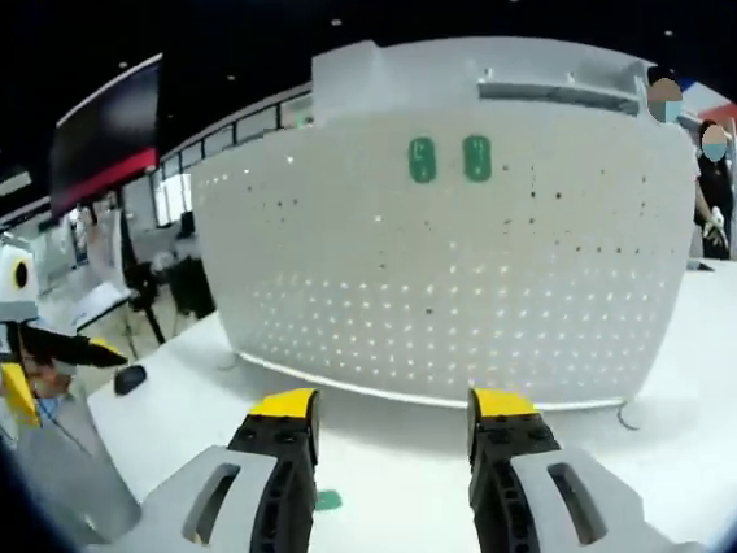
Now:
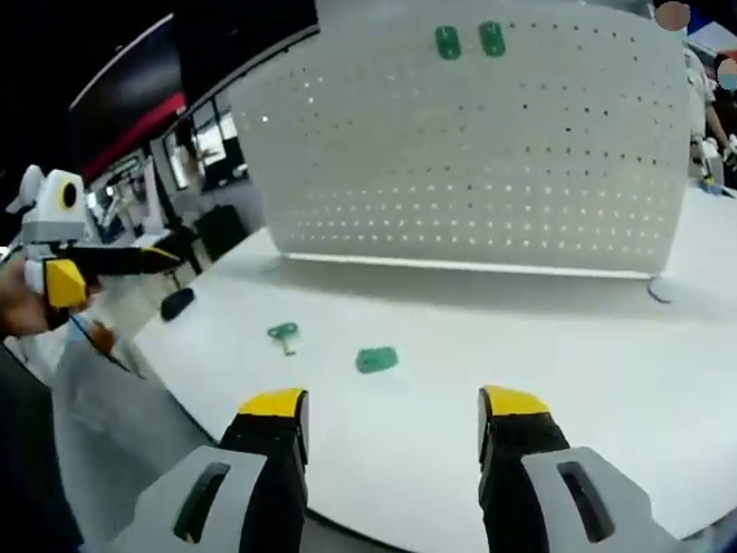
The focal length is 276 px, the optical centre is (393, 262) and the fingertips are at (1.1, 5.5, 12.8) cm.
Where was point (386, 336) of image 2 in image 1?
[331, 473]
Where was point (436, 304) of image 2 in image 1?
[382, 443]
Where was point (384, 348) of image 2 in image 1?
[328, 491]
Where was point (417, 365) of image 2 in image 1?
[362, 505]
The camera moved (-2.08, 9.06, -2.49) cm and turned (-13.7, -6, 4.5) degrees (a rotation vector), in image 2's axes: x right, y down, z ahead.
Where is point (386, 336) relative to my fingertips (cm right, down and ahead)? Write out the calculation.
In image 1: (331, 473)
Lens distortion: too large to triangulate
Depth by eye ≈ 31.9 cm
Right of the camera ≈ -0.8 cm
Down from the camera ≈ 8.8 cm
From the fingertips = (right, down, depth) − fingertips = (-0.8, 8.8, 31.9) − (1.1, 5.5, 12.8) = (-1.9, 3.3, 19.1) cm
Between the fingers? no
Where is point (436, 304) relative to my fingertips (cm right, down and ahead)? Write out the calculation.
In image 1: (382, 443)
Lens distortion: too large to triangulate
Depth by eye ≈ 35.2 cm
Right of the camera ≈ 5.7 cm
Down from the camera ≈ 5.4 cm
From the fingertips = (right, down, depth) − fingertips = (5.7, 5.4, 35.2) − (1.1, 5.5, 12.8) = (4.6, -0.1, 22.4) cm
Between the fingers? no
